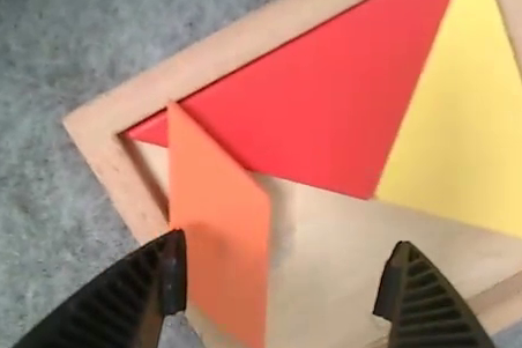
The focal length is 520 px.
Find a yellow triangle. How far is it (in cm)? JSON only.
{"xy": [467, 161], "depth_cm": 15.2}
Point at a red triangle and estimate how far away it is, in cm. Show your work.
Position in the image: (311, 113)
Edges: (322, 24), (389, 150)
Size in pixels = sqrt((389 - 322)^2 + (150 - 24)^2) = 143 px
Real size: about 4.0 cm
Depth = focal length * real size / size in pixels = 520 * 4.0 / 143 = 14.5 cm
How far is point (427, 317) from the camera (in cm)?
9.8
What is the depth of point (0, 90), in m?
0.138
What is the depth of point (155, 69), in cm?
13.4
